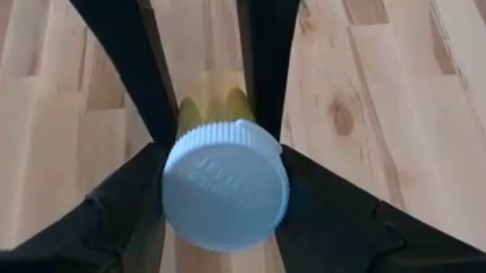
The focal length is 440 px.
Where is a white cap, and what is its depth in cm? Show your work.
Pixel: (223, 185)
Edge pixels: (217, 122), (232, 250)
Size in pixels = √((232 - 217)² + (250 - 122)²) = 129 px
Actual size ≈ 2.7 cm
Depth = focal length · actual size / size in pixels = 440 · 2.7 / 129 = 9.2 cm
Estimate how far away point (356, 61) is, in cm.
41.9
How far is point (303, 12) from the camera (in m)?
0.452
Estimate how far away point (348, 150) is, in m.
0.379
